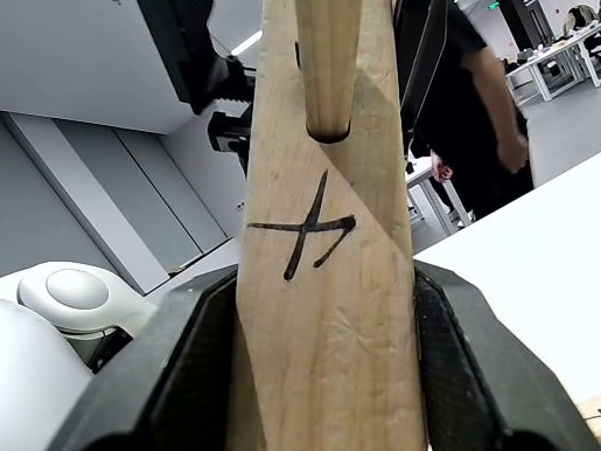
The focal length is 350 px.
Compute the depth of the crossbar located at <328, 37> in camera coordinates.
I'd say 0.072 m.
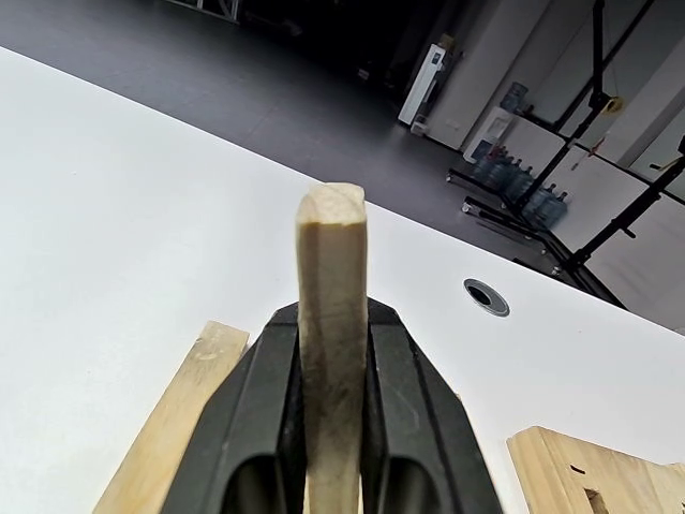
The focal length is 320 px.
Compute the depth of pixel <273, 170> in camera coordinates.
I'd say 0.409 m.
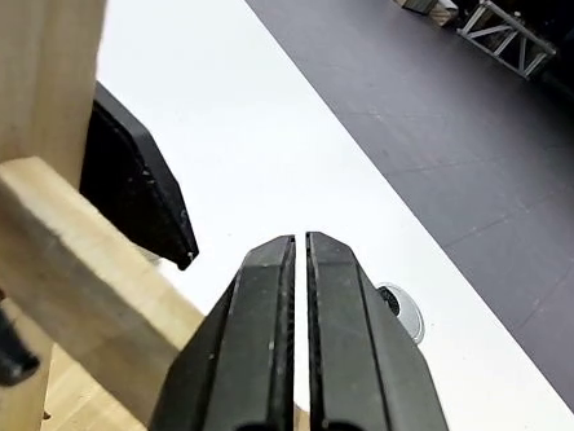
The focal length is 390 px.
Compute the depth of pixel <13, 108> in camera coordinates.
I'd say 0.063 m.
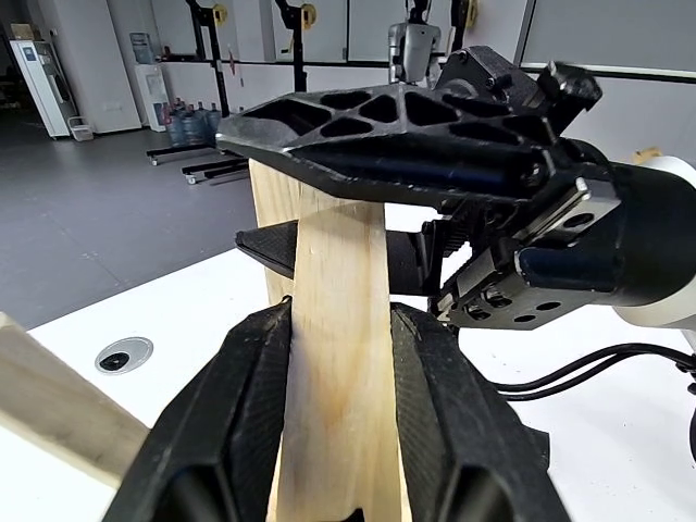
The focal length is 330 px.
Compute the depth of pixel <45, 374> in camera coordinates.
I'd say 0.093 m.
